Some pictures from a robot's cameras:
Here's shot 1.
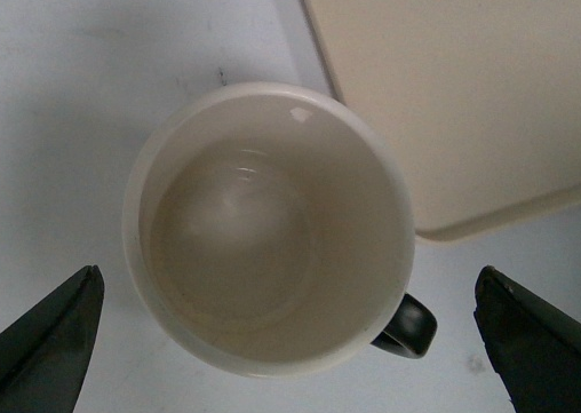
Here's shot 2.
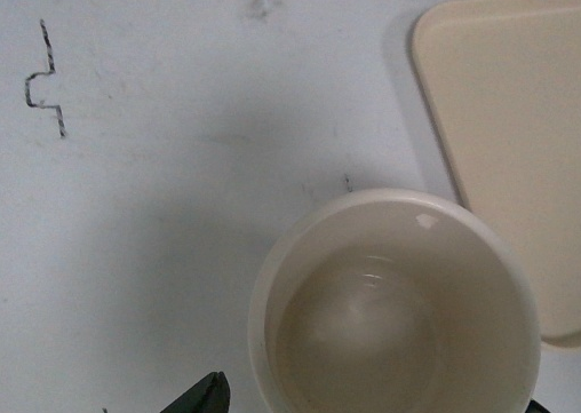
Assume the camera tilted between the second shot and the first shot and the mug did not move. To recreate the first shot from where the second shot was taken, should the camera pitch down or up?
down
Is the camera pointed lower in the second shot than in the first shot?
no
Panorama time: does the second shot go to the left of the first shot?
yes
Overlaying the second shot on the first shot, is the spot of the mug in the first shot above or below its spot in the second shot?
above
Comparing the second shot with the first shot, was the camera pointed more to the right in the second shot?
no
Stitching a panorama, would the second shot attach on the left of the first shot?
yes
